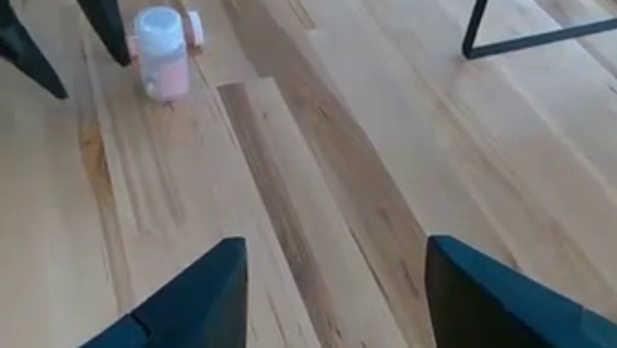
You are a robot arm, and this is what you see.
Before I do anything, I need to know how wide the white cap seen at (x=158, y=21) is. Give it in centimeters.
About 3.2cm
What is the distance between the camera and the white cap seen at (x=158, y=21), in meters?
About 0.400m
